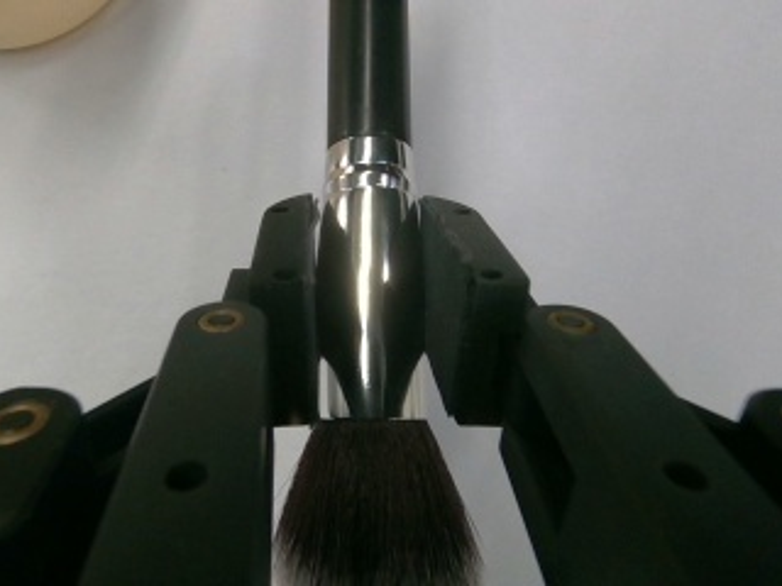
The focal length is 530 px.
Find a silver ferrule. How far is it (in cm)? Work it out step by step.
Location: (367, 272)
Edges: (370, 137), (370, 418)
Size in the image = 418 - 137 = 281 px
Actual size ≈ 5.4 cm
Depth = focal length × actual size / size in the image = 530 × 5.4 / 281 = 10.2 cm
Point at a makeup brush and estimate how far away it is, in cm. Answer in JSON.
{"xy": [375, 523], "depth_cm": 8.3}
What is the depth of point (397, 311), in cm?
9.8
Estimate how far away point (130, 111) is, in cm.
18.5
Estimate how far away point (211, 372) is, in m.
0.069
